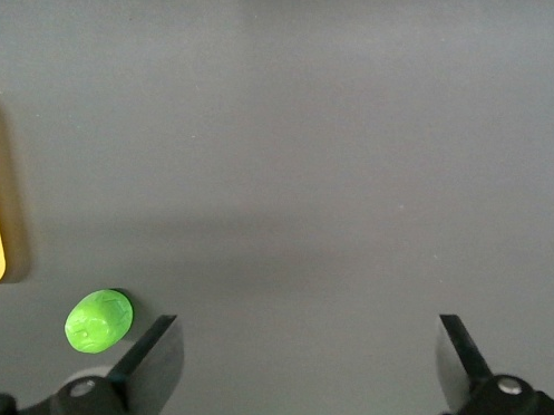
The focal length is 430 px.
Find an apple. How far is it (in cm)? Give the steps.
Location: (98, 321)
Endpoints: (79, 301), (119, 341)
Span in pixels = √((119 - 79)² + (341 - 301)²) = 57 px
True span ≈ 7.5 cm
Depth = focal length × true span / span in pixels = 430 × 7.5 / 57 = 56.6 cm
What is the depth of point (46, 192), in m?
0.585
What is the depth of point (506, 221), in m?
0.586
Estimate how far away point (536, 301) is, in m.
0.609
